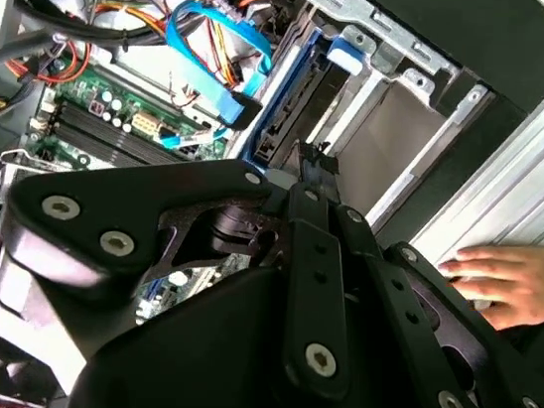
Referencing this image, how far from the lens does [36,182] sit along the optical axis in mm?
75

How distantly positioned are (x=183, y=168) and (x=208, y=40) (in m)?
0.199

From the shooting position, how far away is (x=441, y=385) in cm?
7.0

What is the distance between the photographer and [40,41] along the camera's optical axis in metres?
0.275

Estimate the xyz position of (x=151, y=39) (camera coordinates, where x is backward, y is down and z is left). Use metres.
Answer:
(-0.269, -0.113, 0.083)

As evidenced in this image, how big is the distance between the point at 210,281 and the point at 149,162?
144 millimetres

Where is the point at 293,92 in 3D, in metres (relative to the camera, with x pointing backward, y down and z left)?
(-0.192, -0.055, -0.011)

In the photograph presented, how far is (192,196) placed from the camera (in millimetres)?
95

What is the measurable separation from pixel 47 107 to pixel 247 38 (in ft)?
0.628

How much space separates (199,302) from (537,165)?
1.339ft

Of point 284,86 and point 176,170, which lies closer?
point 176,170

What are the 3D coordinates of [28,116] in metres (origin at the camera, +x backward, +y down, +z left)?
(-0.351, -0.078, 0.216)

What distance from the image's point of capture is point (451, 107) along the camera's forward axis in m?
0.175

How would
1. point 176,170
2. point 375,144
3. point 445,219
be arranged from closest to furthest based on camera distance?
1. point 176,170
2. point 375,144
3. point 445,219

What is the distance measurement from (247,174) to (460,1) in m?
0.114

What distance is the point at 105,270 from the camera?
0.220 ft

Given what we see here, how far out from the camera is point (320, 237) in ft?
0.319

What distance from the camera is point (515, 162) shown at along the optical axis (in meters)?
0.372

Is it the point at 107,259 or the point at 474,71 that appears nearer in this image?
the point at 107,259

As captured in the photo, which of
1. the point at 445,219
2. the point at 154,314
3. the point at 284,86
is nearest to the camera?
the point at 284,86

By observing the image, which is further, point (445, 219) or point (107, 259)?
point (445, 219)

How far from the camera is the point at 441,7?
152 mm

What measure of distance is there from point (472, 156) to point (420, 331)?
0.428 ft
